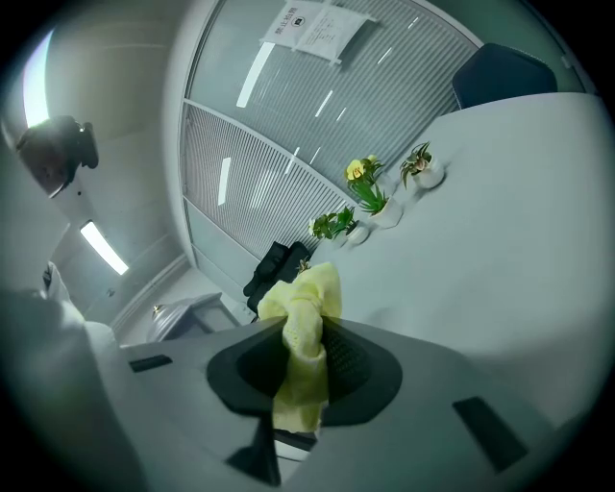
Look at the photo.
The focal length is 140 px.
Between the yellow cloth at <302, 339> and the spot at pixel <213, 214>, the nearer to the camera turns out to be the yellow cloth at <302, 339>.
In this photo, of the spot at pixel <266, 210> and the spot at pixel <258, 263>, the more distant one is the spot at pixel <258, 263>.
In camera coordinates, the spot at pixel <258, 147> has a depth of 80.1 centimeters.
Given the spot at pixel <249, 243> and the spot at pixel <360, 258>, the farther one from the lens is the spot at pixel <249, 243>.
Measured from the camera, the spot at pixel <375, 331> is 7.2 centimeters away.
distance from the yellow cloth at <302, 339> to the spot at pixel <258, 263> is roughly 161.8 centimeters
